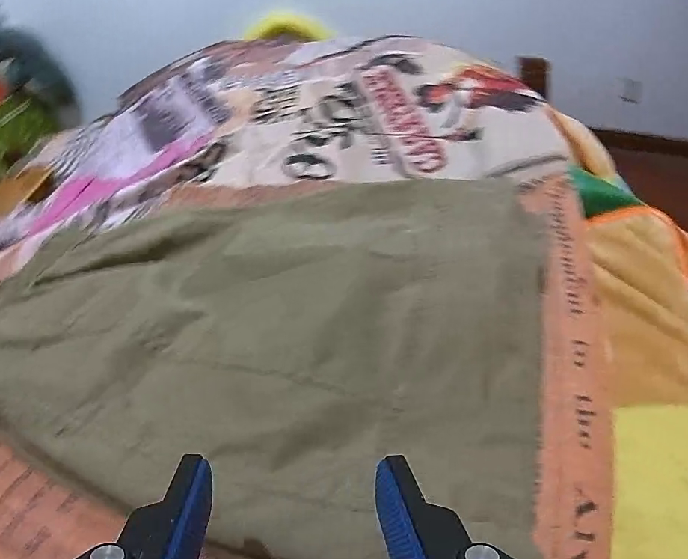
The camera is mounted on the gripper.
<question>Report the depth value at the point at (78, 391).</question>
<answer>19.5cm</answer>
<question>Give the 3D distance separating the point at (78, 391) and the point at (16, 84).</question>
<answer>180.6cm</answer>
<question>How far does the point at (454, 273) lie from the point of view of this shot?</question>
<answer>28.2cm</answer>
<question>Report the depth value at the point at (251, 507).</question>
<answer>16.0cm</answer>
